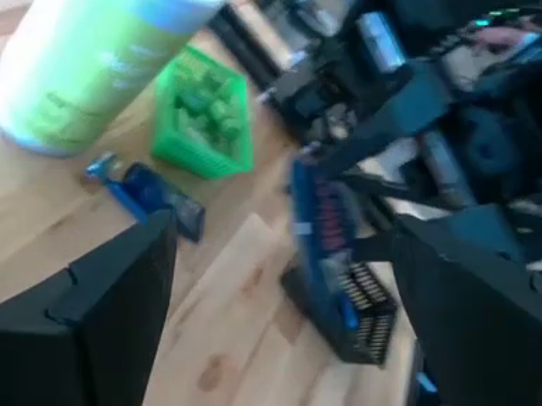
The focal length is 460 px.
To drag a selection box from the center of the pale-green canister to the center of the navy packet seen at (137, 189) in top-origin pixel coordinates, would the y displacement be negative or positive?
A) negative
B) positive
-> B) positive
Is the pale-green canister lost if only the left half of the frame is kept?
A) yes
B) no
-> B) no
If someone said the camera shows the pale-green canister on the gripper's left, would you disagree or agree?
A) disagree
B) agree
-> B) agree
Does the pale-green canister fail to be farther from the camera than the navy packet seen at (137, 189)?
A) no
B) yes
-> B) yes
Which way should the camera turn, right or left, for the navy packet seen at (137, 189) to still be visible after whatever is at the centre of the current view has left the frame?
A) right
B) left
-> B) left
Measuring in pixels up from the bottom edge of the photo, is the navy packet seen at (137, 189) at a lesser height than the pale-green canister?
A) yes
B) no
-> A) yes
